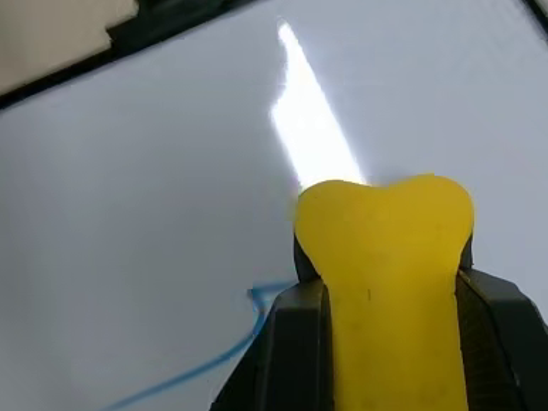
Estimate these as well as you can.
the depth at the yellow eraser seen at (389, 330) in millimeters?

89mm.

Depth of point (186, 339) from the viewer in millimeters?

126mm.

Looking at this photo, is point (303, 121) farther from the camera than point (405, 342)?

Yes.

